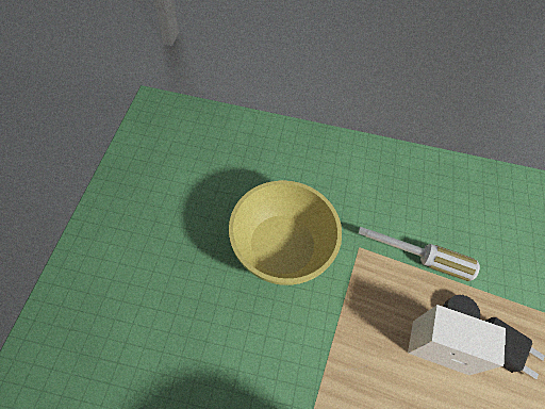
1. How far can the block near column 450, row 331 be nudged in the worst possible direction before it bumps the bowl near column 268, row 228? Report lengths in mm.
104
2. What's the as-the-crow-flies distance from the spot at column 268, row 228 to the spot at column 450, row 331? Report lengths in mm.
216
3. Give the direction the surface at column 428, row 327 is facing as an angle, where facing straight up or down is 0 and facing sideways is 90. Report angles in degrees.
90
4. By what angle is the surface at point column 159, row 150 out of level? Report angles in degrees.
0
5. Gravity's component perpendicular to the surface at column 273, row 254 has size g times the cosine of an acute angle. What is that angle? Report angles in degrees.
0
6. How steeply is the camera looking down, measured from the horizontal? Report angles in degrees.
60
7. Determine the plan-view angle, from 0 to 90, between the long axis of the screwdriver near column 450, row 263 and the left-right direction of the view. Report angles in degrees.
21
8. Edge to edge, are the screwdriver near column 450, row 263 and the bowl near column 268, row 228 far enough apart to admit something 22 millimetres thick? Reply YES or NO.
YES
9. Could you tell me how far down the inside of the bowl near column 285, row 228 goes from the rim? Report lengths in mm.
40
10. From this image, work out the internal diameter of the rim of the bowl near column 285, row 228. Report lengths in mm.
111
